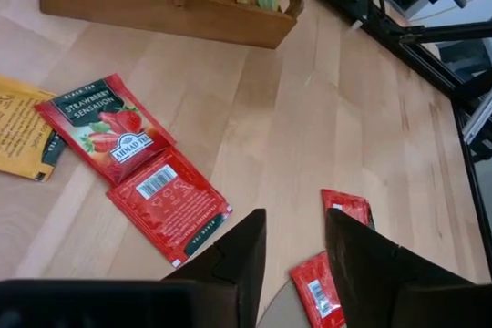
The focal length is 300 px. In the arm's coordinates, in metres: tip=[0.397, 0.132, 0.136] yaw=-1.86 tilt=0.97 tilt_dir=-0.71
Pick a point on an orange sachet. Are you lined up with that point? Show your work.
Orange sachet: pixel (8, 123)
Going straight down, the gripper lands at: (185, 273)
Offset right in the picture ≈ -0.130 m
Offset up in the picture ≈ 0.079 m
Picture right, in the arm's axes = (cos(yaw), sin(yaw)) = (cos(-1.86), sin(-1.86)) = (-0.285, -0.958)
Picture up, in the arm's axes = (-sin(yaw), cos(yaw)) = (0.958, -0.285)
Move = offset right × picture right + offset up × picture up = -0.130 × (-0.285, -0.958) + 0.079 × (0.958, -0.285) = (0.113, 0.102) m
Target = tip + move = (0.397, 0.132) + (0.113, 0.102) = (0.510, 0.234) m
Length of the move = √(0.113² + 0.102²) = 0.152 m
Lined up (within 0.02 m)? 0.152 ≥ 0.02, so no
